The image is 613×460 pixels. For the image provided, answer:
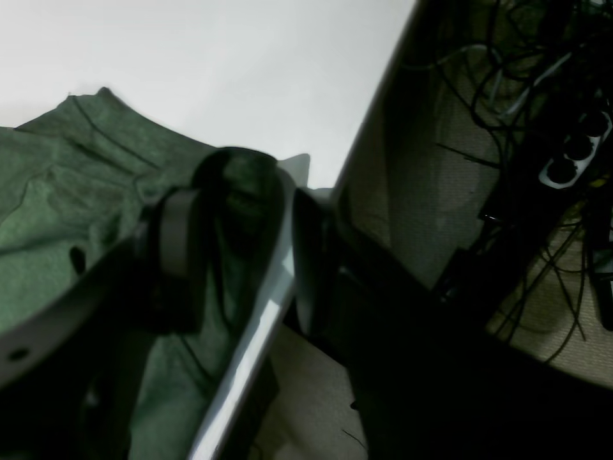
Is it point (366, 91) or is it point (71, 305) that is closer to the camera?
point (71, 305)

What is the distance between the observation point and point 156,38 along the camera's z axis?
18.7 cm

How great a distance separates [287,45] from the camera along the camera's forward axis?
15.5cm

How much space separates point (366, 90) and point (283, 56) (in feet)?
0.14

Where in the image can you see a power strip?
[574,156]

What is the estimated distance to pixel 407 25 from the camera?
0.14 m

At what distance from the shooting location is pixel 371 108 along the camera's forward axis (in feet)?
0.47

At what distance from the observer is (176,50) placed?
0.18 m

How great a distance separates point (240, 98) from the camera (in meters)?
0.17

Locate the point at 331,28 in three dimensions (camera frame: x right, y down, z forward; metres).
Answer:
(0.010, -0.083, 0.147)

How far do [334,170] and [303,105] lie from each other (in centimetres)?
3.2

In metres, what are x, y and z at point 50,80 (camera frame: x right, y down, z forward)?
(-0.186, -0.109, 0.231)

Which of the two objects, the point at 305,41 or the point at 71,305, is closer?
the point at 71,305

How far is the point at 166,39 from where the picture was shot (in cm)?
18.5

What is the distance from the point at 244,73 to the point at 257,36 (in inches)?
0.67

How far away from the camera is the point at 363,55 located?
0.14 metres
